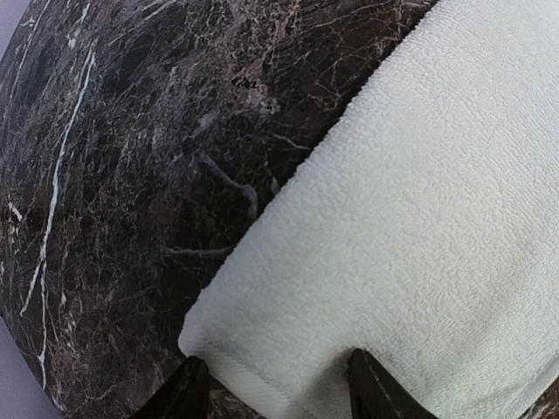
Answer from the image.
the white towel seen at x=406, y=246 L-R distance from jaws	4.0 cm to the right
Own-frame vertical fingertip shift toward the white towel	Up
